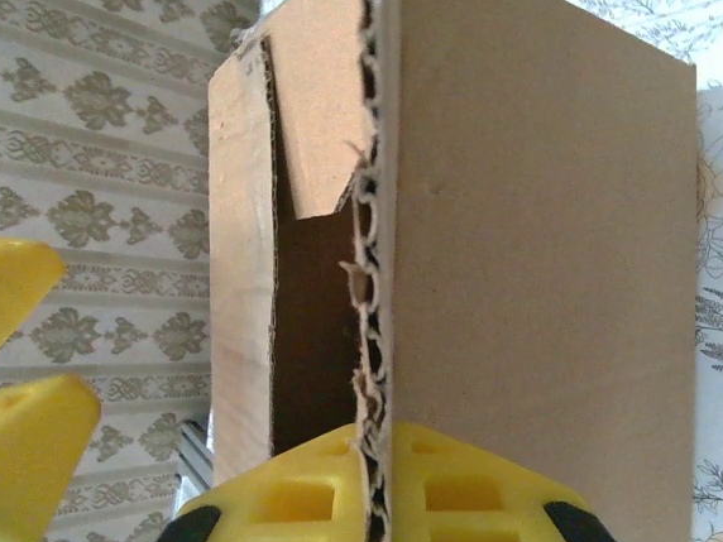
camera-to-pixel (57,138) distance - 0.567 metres
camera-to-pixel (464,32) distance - 0.116 metres
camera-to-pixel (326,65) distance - 0.132 metres
